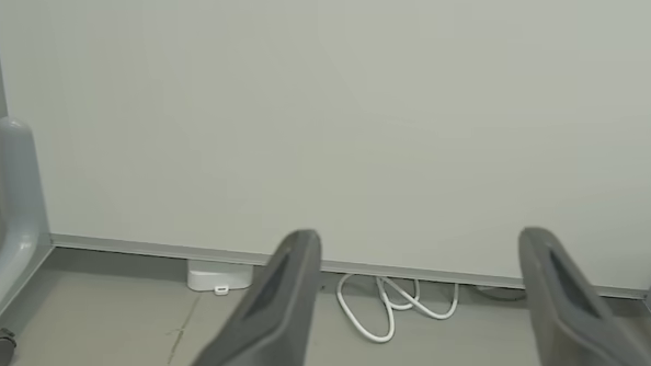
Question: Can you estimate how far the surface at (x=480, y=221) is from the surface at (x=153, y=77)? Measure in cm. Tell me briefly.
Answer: Between the surface at (x=153, y=77) and the surface at (x=480, y=221), the distance is 46.2cm.

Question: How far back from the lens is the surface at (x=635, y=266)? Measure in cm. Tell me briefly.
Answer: Relative to the camera, the surface at (x=635, y=266) sits at a depth of 78.3cm.

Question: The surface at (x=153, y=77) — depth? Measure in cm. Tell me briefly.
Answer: The surface at (x=153, y=77) sits 67.4cm from the camera.

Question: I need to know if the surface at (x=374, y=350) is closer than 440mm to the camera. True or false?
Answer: False.

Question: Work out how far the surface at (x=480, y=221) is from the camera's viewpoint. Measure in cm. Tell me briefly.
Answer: The camera is separated from the surface at (x=480, y=221) by 75.4cm.

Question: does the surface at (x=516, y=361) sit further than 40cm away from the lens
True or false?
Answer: True.

